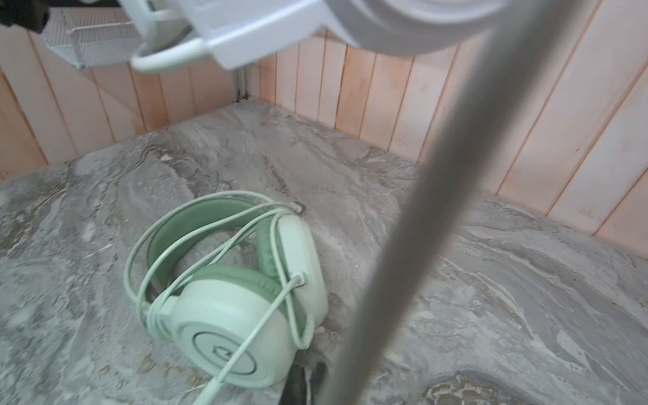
lens-to-spot at (x=623, y=310) distance (mm): 357
the spot at (x=24, y=369) camera depth (mm): 232
measured depth of the spot at (x=216, y=227) (mm): 361
the spot at (x=249, y=166) observed depth (mm): 504
